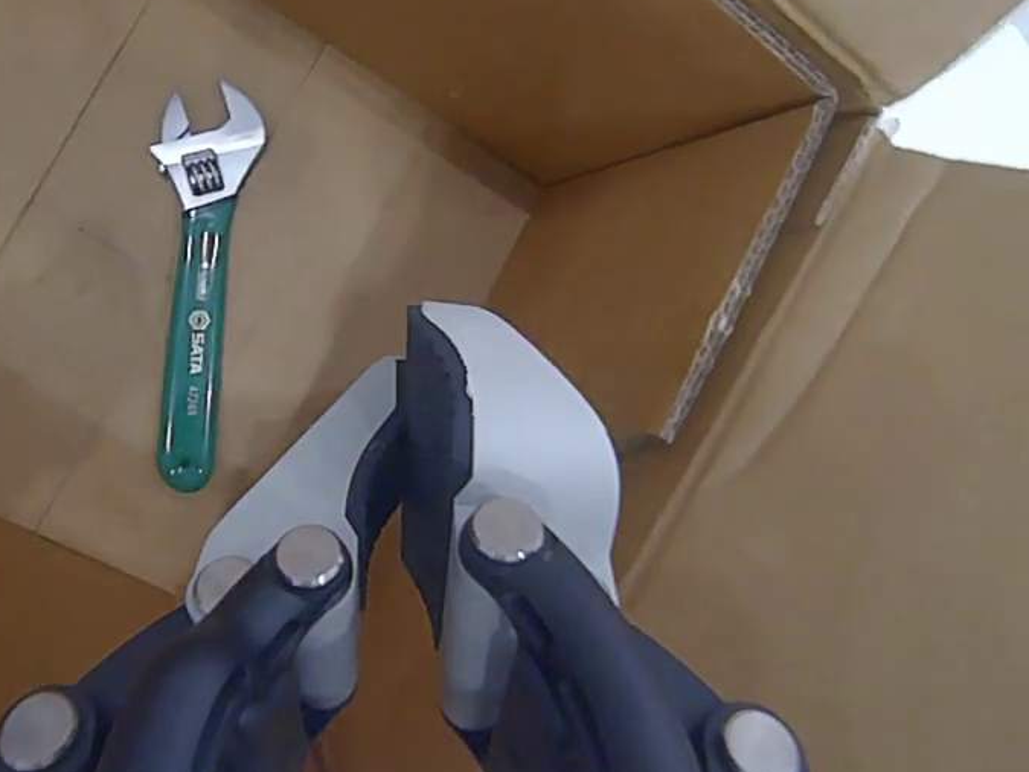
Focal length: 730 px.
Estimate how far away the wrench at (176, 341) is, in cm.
27.9
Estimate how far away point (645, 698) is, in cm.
6.9
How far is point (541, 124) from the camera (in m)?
0.26
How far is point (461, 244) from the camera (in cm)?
31.2
